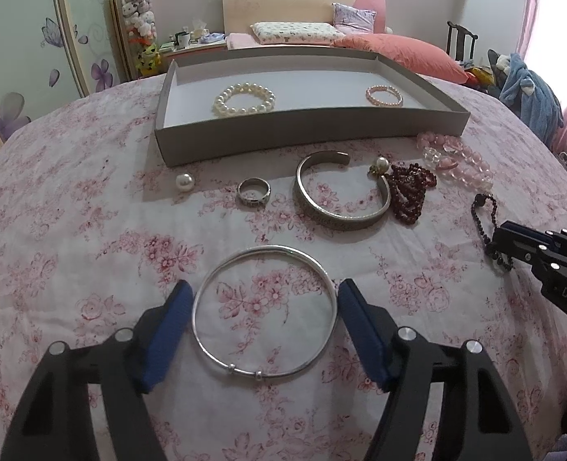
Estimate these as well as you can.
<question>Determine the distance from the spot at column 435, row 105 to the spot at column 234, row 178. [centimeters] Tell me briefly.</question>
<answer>My estimate is 28.2 cm.</answer>
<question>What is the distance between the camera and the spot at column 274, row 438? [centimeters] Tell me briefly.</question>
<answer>Approximately 8.2 cm.</answer>
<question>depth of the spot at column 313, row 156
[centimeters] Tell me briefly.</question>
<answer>It's 17.8 cm away.</answer>
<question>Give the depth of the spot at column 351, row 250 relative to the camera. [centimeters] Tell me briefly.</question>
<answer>That's 14.1 cm.</answer>
